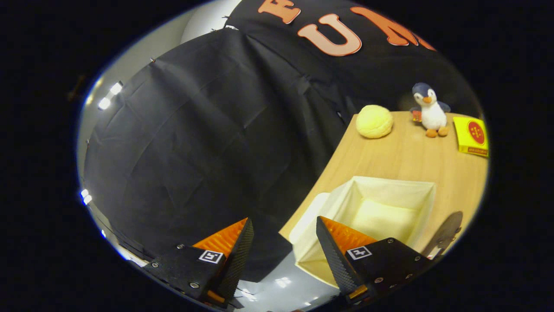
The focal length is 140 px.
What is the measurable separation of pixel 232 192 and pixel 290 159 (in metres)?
0.43

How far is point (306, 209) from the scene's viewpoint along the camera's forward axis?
0.51 meters

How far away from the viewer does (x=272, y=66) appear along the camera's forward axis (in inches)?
29.48

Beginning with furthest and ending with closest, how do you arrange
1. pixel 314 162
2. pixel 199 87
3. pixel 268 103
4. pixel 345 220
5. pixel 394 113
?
pixel 314 162 > pixel 268 103 > pixel 199 87 > pixel 394 113 > pixel 345 220

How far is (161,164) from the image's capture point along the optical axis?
0.54m

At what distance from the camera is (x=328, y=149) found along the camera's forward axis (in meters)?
1.07

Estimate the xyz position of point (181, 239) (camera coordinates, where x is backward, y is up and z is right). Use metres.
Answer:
(-0.567, -0.541, -0.608)

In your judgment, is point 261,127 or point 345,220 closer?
point 345,220

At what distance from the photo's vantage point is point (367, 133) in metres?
0.50

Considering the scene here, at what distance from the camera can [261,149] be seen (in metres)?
0.81

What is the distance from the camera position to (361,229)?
30.3cm

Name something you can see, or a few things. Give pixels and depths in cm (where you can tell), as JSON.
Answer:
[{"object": "black cloth wall", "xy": [194, 143], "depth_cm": 62.7}, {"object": "yellow packet", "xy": [471, 135]}, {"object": "wooden table", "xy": [415, 156]}, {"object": "cream fabric storage box", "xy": [422, 190]}, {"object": "yellow round plush", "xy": [374, 121], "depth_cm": 45.1}, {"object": "small penguin toy", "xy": [429, 110]}]

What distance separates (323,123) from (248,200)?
2.676 ft

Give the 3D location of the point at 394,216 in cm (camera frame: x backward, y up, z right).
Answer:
(-25.9, -16.6, 30.1)

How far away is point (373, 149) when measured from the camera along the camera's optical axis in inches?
19.18

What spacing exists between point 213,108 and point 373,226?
89.1 cm

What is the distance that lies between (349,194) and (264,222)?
0.72 meters

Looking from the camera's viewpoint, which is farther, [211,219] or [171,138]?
[211,219]
